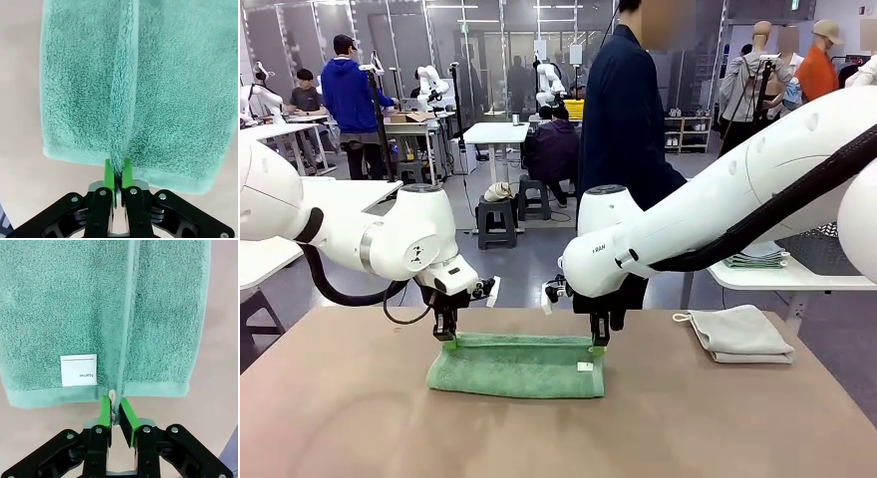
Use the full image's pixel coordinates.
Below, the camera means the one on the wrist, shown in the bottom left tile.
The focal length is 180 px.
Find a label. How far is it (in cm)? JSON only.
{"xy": [79, 370], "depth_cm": 16.1}
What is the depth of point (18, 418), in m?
0.196
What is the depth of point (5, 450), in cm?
22.3
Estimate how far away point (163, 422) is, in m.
0.211
